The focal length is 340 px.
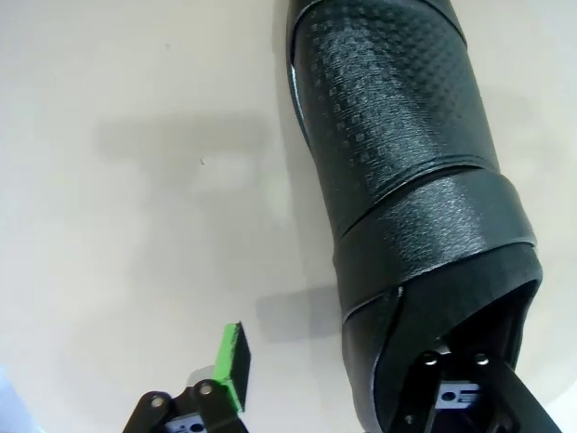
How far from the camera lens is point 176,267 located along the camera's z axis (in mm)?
159

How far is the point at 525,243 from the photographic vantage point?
81 mm

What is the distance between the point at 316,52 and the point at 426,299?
0.289 feet

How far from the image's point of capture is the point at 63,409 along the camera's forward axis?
16.6 cm

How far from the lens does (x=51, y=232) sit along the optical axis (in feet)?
0.465

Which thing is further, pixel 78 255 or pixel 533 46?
pixel 533 46

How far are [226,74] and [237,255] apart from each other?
0.086 m

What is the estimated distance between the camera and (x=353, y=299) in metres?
0.107

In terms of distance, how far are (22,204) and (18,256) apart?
3.0cm

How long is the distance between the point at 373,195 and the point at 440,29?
0.079 meters

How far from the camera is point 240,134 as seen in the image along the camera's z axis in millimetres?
150

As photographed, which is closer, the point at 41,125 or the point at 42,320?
the point at 41,125

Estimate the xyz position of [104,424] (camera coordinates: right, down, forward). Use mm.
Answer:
(-126, 141, 175)

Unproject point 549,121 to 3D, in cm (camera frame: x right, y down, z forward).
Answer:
(19.0, -7.0, 18.7)

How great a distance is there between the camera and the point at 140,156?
0.470ft

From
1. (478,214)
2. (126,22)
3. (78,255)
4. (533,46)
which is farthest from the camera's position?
(533,46)

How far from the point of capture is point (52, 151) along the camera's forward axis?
133 millimetres
